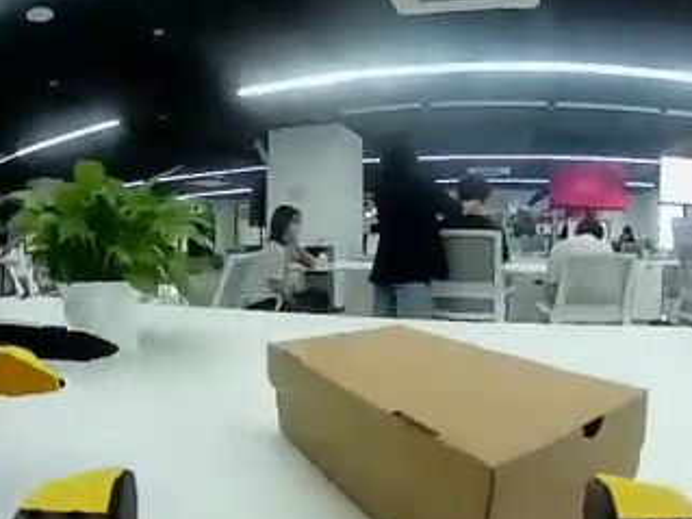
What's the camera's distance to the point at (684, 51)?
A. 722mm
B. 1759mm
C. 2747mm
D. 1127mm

C.

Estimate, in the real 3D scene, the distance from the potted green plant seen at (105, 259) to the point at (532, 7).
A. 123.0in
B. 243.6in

A.

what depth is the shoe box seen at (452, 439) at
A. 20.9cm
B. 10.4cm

A.

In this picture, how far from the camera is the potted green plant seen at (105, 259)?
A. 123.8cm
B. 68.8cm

B.

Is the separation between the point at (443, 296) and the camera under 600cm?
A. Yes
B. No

A.

